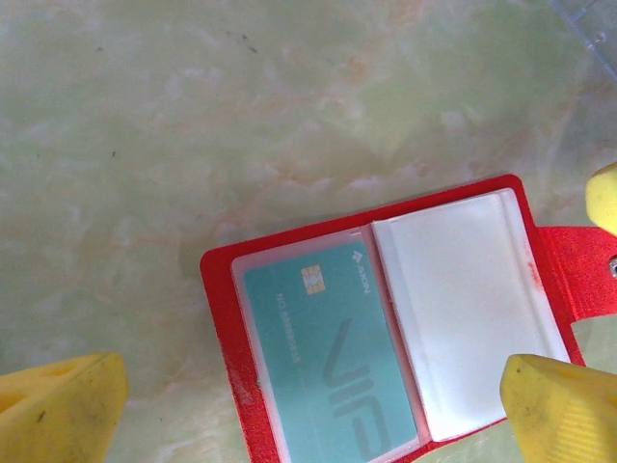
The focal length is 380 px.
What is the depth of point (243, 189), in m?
0.166
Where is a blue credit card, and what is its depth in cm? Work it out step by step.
Pixel: (343, 409)
Edge pixels: (268, 376), (391, 343)
Size in pixels = sqrt((391 - 268)^2 + (376 - 343)^2) = 127 px
Actual size: about 5.3 cm
Depth = focal length * actual size / size in pixels = 380 * 5.3 / 127 = 15.9 cm
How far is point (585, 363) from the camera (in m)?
0.185
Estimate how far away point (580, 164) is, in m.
0.203
